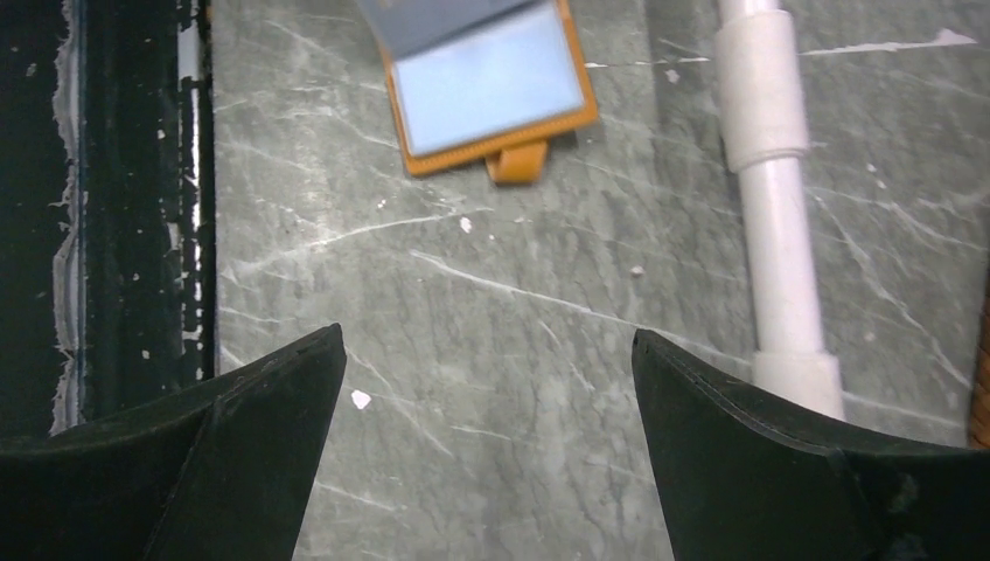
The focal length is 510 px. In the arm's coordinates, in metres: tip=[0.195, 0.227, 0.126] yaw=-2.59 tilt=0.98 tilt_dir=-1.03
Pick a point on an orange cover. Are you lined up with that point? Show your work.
Orange cover: at (514, 151)
Where the gripper would land if lowered vertically: (490, 338)
Offset right in the picture ≈ 0.013 m
Offset up in the picture ≈ 0.097 m
Picture right, in the arm's axes = (cos(yaw), sin(yaw)) = (cos(-2.59), sin(-2.59)) = (-0.852, -0.524)
Picture up, in the arm's axes = (-sin(yaw), cos(yaw)) = (0.524, -0.852)
Move = offset right * picture right + offset up * picture up = 0.013 * (-0.852, -0.524) + 0.097 * (0.524, -0.852) = (0.040, -0.089) m
New position = tip + move = (0.195, 0.227) + (0.040, -0.089) = (0.235, 0.138) m
Length of the move = sqrt(0.040^2 + (-0.089)^2) = 0.098 m
Lined up (within 0.02 m)? 0.098 >= 0.02, so no
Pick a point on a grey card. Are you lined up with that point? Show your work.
Grey card: at (413, 23)
Where the gripper would land if lowered vertically: (490, 338)
Offset right in the picture ≈ -0.039 m
Offset up in the picture ≈ 0.160 m
Picture right, in the arm's axes = (cos(yaw), sin(yaw)) = (cos(-2.59), sin(-2.59)) = (-0.852, -0.524)
Picture up, in the arm's axes = (-sin(yaw), cos(yaw)) = (0.524, -0.852)
Move = offset right * picture right + offset up * picture up = -0.039 * (-0.852, -0.524) + 0.160 * (0.524, -0.852) = (0.117, -0.116) m
New position = tip + move = (0.195, 0.227) + (0.117, -0.116) = (0.312, 0.111) m
Length of the move = sqrt(0.117^2 + (-0.116)^2) = 0.165 m
Lined up (within 0.02 m)? 0.165 >= 0.02, so no
